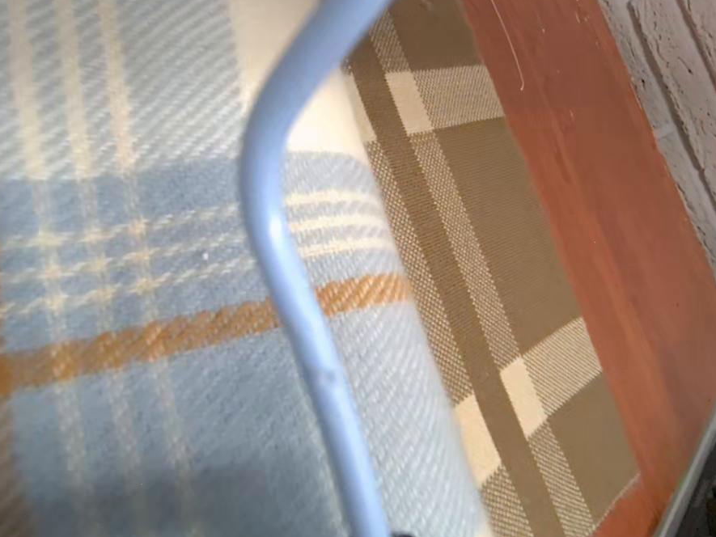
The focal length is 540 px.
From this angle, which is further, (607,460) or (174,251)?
(607,460)

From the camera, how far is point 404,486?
11.7cm

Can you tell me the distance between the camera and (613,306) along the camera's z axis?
37.0 centimetres

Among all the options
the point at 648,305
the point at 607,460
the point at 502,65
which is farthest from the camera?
the point at 648,305

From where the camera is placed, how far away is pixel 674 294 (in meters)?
0.45

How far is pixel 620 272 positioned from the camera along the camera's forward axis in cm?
39.4

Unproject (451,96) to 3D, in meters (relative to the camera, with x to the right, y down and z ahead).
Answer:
(0.053, -0.092, 0.306)

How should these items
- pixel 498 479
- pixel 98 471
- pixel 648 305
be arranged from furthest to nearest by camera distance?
1. pixel 648 305
2. pixel 498 479
3. pixel 98 471

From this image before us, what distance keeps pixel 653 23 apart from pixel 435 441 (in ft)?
1.99

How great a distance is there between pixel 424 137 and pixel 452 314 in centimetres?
8.7

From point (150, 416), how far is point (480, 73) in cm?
29.9

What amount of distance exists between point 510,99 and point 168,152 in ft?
0.98

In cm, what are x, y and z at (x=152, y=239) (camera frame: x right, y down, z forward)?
(-3.7, -0.5, 9.9)

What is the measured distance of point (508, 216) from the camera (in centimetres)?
31.1

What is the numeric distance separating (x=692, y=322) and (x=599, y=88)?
0.21m

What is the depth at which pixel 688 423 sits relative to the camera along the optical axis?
0.40 meters

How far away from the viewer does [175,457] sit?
3.84 inches

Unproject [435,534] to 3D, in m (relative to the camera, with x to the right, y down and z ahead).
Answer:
(0.017, 0.053, 0.118)

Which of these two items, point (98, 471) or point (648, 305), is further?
point (648, 305)

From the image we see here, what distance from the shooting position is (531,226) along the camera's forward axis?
12.75 inches

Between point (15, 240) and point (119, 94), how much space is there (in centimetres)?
3.0

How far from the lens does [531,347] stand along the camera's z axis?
0.944 feet

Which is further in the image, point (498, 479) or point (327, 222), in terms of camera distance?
point (498, 479)
